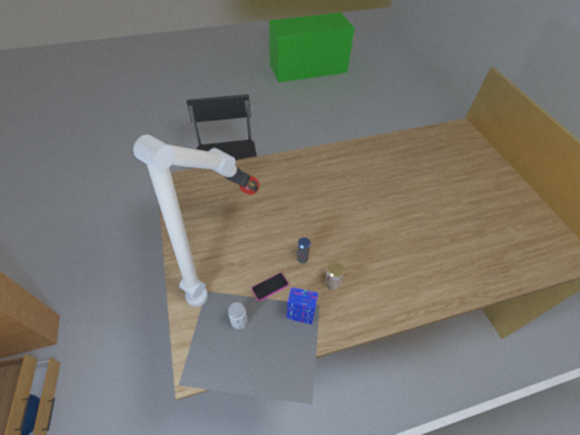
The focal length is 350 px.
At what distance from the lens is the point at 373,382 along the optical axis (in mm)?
2082

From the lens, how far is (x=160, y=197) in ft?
3.019

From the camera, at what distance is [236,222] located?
64.06 inches

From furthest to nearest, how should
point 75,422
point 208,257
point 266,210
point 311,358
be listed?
point 75,422 > point 266,210 > point 208,257 > point 311,358

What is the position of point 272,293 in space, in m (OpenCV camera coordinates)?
(-0.072, 0.306, 1.408)

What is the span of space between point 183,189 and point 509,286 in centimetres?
154.2

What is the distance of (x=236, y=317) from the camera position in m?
1.230

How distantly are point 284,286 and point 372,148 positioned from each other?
38.83 inches

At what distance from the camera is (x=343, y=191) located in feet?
5.763

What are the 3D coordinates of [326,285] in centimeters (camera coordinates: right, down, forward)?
(15.1, 28.1, 142.6)

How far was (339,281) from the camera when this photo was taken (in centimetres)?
137.3

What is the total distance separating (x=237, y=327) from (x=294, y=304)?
0.249 metres

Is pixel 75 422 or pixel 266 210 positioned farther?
pixel 75 422

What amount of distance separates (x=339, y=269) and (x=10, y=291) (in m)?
1.755

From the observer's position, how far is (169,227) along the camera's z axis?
1.021 meters

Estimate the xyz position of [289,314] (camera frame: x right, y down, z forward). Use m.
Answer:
(-0.002, 0.368, 1.312)

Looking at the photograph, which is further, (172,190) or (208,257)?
(208,257)

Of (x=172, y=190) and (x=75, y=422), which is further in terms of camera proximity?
(x=75, y=422)

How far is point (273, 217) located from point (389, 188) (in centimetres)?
61.9

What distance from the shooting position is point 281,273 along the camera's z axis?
4.799ft

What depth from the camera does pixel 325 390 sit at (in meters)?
2.053

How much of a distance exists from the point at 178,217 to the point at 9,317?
1.490 metres

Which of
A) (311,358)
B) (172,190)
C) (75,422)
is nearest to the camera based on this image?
(172,190)
